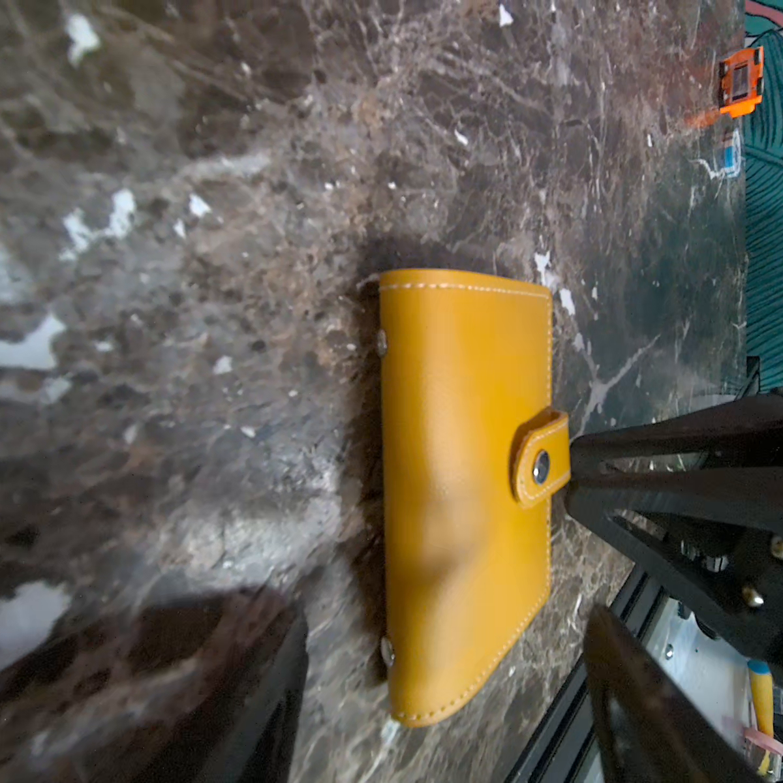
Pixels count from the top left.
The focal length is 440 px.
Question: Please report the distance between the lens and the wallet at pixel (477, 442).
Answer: 0.113 m

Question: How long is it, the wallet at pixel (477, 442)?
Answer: 0.105 m

